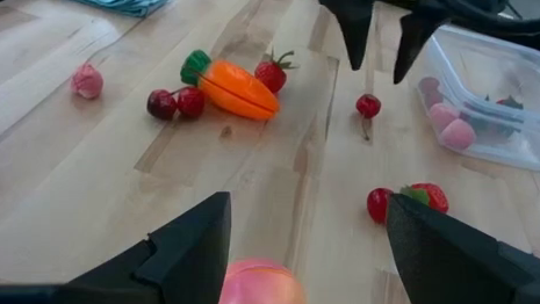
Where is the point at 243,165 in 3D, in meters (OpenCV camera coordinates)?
(-0.022, 0.011, 0.311)

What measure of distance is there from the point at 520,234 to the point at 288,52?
1.016 feet

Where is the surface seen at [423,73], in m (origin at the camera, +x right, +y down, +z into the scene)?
(0.186, -0.095, 0.450)

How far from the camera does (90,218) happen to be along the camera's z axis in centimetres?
24.7

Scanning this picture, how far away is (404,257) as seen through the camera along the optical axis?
94 millimetres

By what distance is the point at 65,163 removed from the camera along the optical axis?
27.5 centimetres

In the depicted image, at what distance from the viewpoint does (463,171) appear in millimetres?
368

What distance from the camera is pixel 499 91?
19.99 inches

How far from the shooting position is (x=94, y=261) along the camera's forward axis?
0.227 meters

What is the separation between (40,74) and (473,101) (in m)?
0.401

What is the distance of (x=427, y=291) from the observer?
0.274 feet

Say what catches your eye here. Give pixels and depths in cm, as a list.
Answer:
- orange carrot (232, 87): 33.4 cm
- pink-orange ball (254, 302): 18.8 cm

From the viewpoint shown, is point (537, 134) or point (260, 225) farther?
point (537, 134)

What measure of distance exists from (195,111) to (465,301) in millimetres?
291

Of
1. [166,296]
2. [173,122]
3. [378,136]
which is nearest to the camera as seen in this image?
[166,296]

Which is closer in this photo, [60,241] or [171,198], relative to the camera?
[60,241]

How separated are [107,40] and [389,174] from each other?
32.3cm

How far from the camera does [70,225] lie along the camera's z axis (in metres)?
0.241
